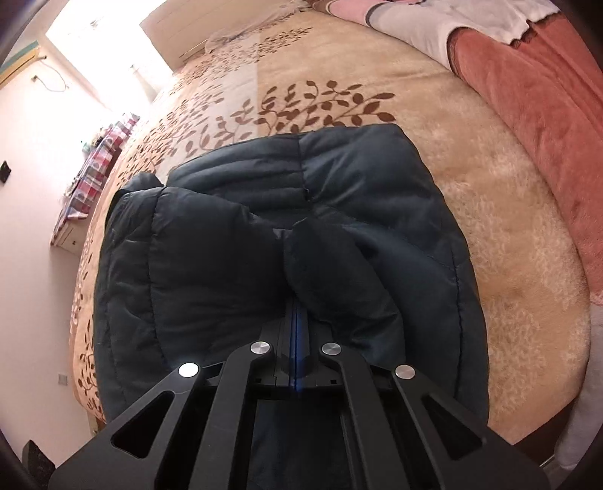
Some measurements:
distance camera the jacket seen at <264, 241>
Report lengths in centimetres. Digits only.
13.3

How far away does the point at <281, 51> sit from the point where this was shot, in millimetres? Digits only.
489

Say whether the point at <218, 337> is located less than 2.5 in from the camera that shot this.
no

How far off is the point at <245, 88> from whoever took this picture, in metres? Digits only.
0.431

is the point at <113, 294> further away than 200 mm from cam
no

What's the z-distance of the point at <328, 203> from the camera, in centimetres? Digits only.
16.8

